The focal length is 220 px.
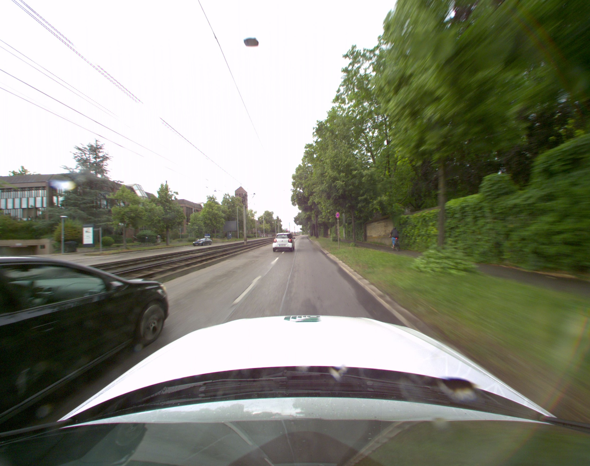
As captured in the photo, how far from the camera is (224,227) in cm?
6278

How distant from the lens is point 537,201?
672 centimetres

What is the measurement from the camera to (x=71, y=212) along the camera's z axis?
28.9m

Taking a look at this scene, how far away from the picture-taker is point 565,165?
644 centimetres

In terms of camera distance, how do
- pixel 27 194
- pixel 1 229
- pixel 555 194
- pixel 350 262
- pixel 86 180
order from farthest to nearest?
pixel 27 194
pixel 86 180
pixel 1 229
pixel 350 262
pixel 555 194

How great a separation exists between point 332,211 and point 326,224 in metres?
38.9

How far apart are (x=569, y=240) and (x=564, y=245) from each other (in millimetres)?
186

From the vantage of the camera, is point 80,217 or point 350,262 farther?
point 80,217

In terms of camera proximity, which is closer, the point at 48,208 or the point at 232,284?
the point at 232,284

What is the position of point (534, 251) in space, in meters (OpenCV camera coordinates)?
(7.02, 0.58, 6.57)

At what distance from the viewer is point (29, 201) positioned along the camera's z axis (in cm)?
3478

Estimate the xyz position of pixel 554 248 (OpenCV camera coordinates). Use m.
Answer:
(6.88, 0.44, 5.95)

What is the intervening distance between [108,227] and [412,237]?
38992 mm

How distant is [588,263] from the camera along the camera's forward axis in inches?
215

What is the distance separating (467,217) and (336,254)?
6.61 meters

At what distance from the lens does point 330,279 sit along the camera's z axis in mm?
7213

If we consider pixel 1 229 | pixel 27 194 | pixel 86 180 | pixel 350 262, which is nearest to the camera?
pixel 350 262

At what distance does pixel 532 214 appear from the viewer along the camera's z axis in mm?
7118

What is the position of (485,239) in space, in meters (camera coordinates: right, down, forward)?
(7.20, 0.29, 8.51)

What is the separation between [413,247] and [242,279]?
37.7ft

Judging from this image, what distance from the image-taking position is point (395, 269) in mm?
7343

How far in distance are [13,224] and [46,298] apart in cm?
4653

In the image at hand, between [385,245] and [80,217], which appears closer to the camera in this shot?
[385,245]
